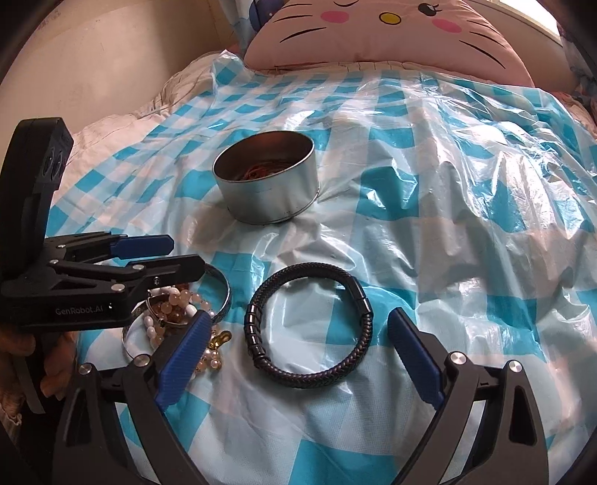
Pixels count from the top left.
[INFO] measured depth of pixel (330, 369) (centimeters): 9.8
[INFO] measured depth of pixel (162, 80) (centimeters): 65.0
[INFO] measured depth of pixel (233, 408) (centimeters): 9.6
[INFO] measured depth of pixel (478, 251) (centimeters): 12.9
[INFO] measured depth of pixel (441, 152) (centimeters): 17.5
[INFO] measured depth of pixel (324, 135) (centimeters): 28.0
